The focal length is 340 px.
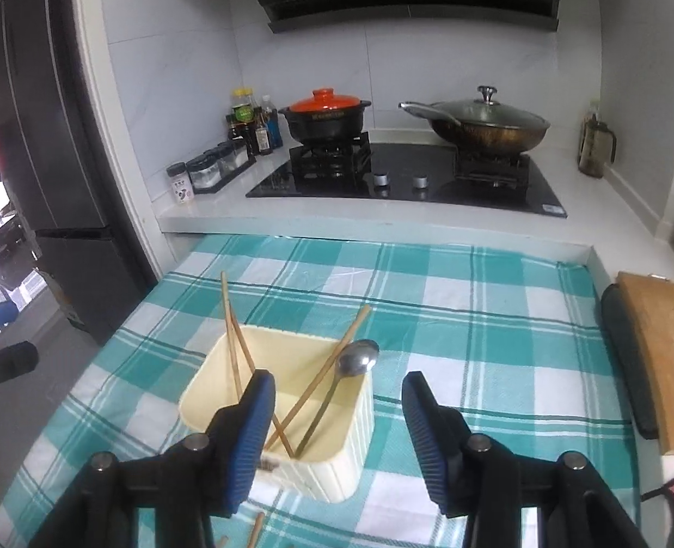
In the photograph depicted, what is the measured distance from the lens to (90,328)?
4.693ft

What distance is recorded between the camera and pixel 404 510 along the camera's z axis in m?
0.273

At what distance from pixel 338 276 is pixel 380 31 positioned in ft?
2.709

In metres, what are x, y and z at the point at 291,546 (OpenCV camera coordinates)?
(-0.046, 0.271, 0.251)

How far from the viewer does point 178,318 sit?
55.2 cm

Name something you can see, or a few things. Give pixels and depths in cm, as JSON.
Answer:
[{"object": "metal spoon", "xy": [357, 356], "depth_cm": 29.0}, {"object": "cream utensil holder", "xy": [343, 462], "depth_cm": 23.3}]

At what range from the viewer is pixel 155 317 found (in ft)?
1.838

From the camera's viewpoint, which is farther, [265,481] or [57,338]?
[57,338]

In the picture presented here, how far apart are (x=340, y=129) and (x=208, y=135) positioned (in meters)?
0.452

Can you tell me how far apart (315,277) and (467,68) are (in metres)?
0.825

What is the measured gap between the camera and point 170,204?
0.839 m

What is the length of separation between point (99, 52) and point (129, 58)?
10.2 centimetres

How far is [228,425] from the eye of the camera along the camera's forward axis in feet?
0.292

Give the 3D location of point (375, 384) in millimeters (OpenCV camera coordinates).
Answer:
(50, 140, 408)

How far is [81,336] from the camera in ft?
5.339

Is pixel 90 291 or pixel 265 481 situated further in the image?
pixel 90 291

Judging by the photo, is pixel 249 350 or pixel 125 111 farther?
pixel 125 111

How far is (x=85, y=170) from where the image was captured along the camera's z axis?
2.301 feet
